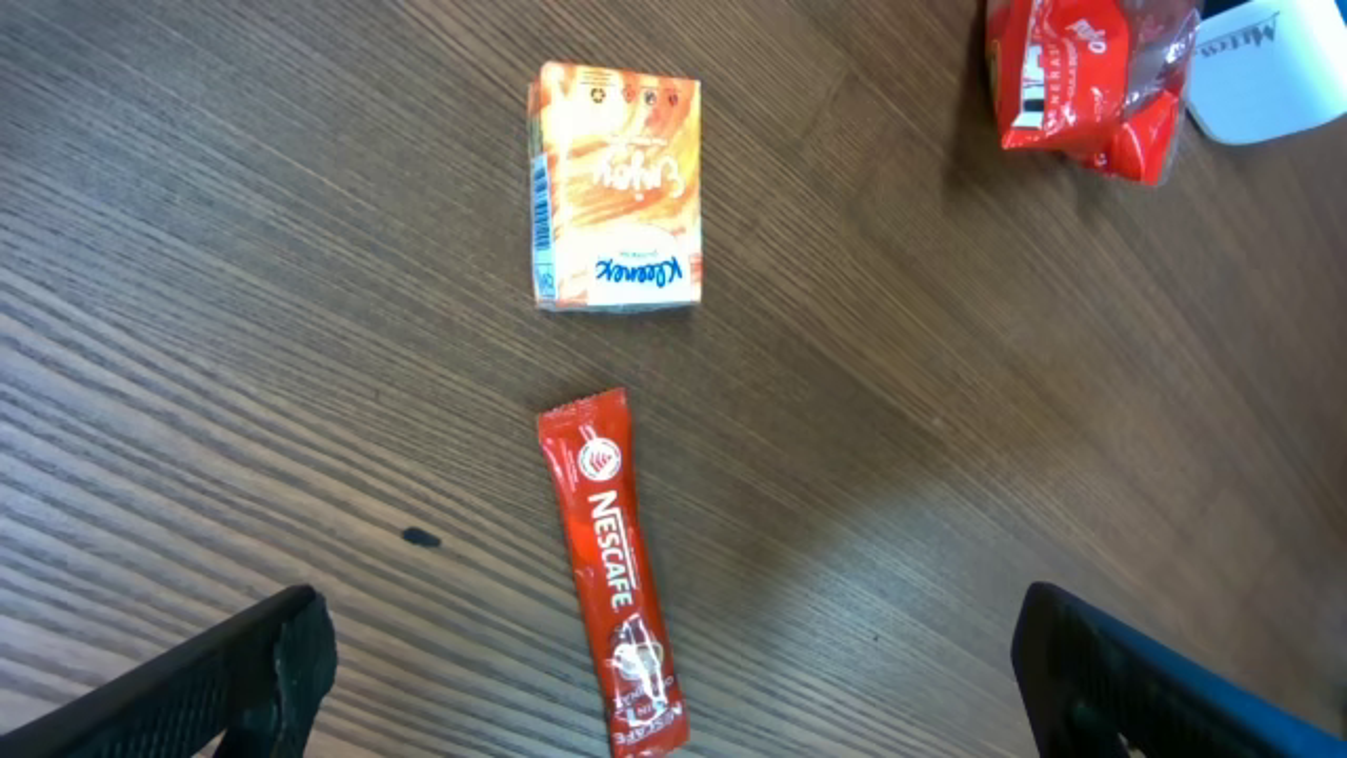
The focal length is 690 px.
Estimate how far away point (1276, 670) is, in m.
0.508
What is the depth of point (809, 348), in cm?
28.8
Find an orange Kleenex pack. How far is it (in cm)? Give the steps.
Position in the image: (615, 118)
Edges: (614, 69), (617, 307)
Apparent size = sqrt((617 - 614)^2 + (307 - 69)^2) = 238 px
Real size ≈ 7.4 cm
Distance = focal length * real size / apparent size = 690 * 7.4 / 238 = 21.5 cm
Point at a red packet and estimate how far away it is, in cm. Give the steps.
Position in the image: (586, 428)
Edges: (577, 584), (649, 570)
Apparent size = sqrt((649 - 577)^2 + (584 - 570)^2) = 73 px
Real size ≈ 2.7 cm
Distance = focal length * real size / apparent size = 690 * 2.7 / 73 = 25.5 cm
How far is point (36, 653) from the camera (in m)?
0.190
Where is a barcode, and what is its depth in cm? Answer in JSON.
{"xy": [544, 281], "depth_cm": 22.0}
